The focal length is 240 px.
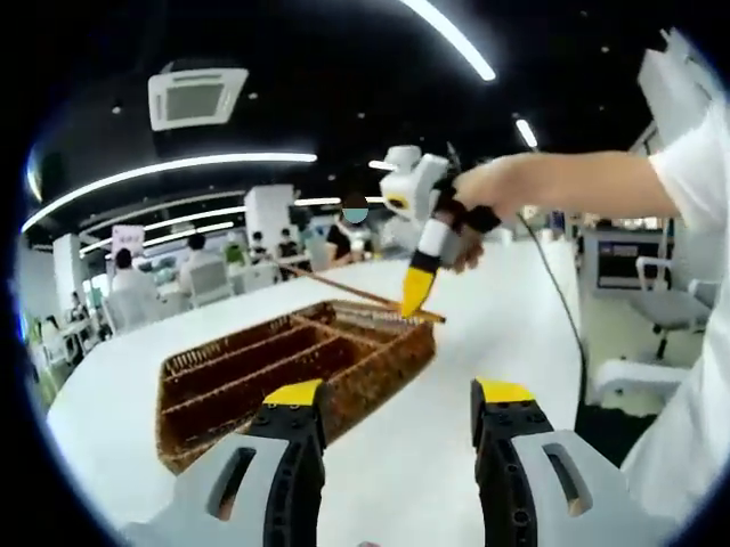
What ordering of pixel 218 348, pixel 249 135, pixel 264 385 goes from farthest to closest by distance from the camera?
pixel 249 135
pixel 218 348
pixel 264 385

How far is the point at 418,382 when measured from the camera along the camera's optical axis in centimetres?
25.5

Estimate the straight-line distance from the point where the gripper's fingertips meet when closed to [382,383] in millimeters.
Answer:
123

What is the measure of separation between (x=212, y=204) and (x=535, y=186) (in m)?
4.930

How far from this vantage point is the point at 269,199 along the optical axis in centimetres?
365.2

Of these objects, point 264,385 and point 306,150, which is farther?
point 306,150

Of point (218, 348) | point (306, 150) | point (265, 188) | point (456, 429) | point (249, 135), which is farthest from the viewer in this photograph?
point (265, 188)

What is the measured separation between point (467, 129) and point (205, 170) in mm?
4159

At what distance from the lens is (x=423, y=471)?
136 millimetres

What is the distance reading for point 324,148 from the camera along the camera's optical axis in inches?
127.75

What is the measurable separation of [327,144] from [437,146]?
1.880 meters

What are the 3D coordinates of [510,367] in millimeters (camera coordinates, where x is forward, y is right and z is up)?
(245, 144, -102)

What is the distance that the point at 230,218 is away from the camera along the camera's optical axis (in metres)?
3.845

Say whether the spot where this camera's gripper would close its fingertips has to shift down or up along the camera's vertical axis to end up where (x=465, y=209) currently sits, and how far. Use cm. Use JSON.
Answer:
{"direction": "up", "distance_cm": 12.7}

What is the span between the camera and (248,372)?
10.67 inches

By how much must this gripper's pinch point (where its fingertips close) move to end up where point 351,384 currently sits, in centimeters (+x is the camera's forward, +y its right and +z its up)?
(8.0, -3.0, -4.4)

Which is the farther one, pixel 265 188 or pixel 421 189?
pixel 265 188

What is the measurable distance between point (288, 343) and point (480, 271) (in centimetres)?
64.9

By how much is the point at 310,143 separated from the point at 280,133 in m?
0.582

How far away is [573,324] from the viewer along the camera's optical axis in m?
0.294

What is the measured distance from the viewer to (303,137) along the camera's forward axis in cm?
276.5

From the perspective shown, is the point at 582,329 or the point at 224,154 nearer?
the point at 582,329

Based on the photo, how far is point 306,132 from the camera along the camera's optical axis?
268.4 cm

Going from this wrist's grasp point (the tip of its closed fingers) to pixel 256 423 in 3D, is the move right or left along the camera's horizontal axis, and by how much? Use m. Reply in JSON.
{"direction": "left", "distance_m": 0.047}

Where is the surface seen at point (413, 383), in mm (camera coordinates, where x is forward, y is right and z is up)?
(254, 29, -115)

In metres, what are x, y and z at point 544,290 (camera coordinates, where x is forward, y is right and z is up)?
(0.480, 0.366, -0.021)

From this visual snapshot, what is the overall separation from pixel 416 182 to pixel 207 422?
1.106 ft
